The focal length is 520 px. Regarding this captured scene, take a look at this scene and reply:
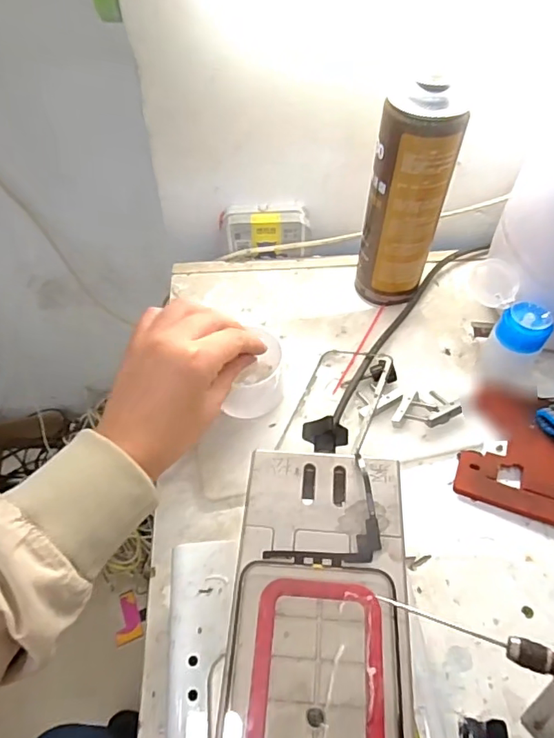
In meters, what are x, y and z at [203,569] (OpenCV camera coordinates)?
(-0.042, 0.113, 0.292)

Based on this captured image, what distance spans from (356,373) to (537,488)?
0.558 ft

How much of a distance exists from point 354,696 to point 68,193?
2.324ft

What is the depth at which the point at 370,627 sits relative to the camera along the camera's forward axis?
8.39 inches

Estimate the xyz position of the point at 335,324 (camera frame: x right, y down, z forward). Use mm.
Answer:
(57, -43, 502)

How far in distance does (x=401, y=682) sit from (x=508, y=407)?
0.987 ft

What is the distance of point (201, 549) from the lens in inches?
11.76

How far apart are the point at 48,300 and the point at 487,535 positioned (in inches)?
29.79

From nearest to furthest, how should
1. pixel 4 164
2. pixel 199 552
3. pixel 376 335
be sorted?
pixel 199 552 → pixel 376 335 → pixel 4 164

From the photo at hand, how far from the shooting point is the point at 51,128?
65.4 centimetres

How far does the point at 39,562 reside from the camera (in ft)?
0.903

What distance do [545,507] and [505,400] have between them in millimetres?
98

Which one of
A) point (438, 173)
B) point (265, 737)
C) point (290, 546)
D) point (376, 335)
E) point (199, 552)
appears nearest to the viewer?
point (265, 737)

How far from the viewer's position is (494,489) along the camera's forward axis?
406mm

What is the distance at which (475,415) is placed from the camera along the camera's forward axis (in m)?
0.444

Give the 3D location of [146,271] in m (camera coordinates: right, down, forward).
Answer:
(-0.204, -0.154, 0.810)

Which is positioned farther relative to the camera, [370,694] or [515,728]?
[515,728]

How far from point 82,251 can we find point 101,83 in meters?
0.231

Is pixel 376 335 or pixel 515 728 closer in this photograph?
pixel 515 728

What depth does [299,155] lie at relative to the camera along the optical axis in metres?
0.515

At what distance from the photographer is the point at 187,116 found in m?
0.481

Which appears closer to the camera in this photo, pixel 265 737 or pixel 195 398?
pixel 265 737

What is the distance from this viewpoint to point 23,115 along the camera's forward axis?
0.630 m
